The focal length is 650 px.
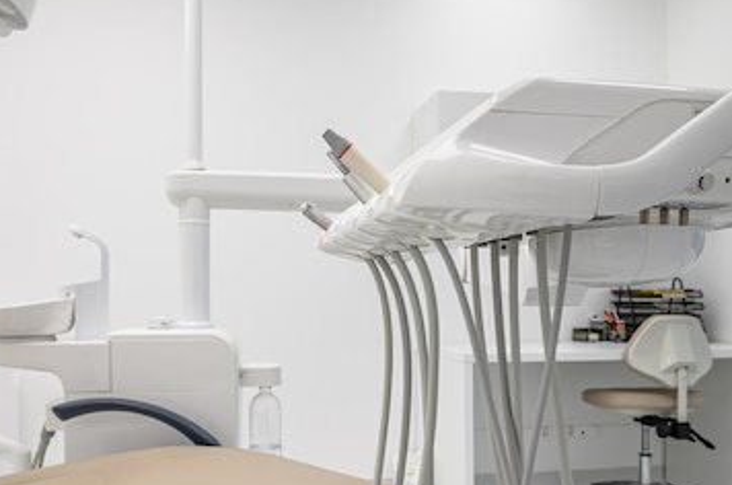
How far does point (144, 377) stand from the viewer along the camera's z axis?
1338mm

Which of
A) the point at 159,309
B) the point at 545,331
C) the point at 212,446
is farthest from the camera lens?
the point at 159,309

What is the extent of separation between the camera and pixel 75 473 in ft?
3.60

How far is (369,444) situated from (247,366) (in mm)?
1752

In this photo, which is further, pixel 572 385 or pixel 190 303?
pixel 572 385

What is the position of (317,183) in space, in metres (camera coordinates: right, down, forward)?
(-0.11, -0.13, 1.49)

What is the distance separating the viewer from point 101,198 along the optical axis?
2935 millimetres

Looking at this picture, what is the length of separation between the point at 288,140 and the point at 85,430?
80.6 inches

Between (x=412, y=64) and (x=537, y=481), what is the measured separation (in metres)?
2.15

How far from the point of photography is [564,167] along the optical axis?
551 millimetres

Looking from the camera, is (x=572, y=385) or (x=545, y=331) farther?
(x=572, y=385)

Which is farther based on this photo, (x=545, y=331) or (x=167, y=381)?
(x=167, y=381)

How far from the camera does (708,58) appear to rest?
3413 millimetres

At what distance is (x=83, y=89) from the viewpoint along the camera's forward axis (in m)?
2.97

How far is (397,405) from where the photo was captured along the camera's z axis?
2.99 meters

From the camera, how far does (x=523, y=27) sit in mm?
3523

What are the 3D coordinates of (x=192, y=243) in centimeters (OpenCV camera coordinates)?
(-41, 0, 150)

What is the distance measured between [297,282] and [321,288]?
0.40 ft

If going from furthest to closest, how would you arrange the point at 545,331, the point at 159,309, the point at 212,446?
the point at 159,309 > the point at 212,446 > the point at 545,331

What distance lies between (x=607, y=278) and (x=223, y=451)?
0.81 meters

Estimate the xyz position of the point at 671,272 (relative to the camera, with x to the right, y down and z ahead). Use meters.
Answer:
(0.35, 0.04, 0.80)

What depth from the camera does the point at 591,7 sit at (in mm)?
3625

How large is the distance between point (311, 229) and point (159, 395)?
5.89ft
